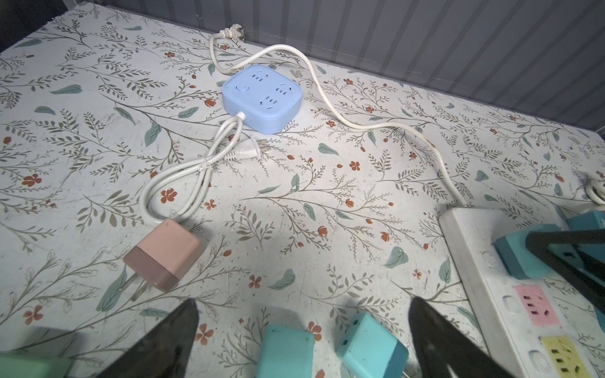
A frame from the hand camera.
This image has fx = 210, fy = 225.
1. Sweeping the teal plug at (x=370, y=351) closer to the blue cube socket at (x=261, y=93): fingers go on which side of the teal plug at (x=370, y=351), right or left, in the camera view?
Right.
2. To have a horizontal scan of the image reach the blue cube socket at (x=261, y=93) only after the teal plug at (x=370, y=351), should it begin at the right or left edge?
Right.
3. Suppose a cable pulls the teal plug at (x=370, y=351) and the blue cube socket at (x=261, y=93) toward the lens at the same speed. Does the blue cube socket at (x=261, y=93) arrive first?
No.
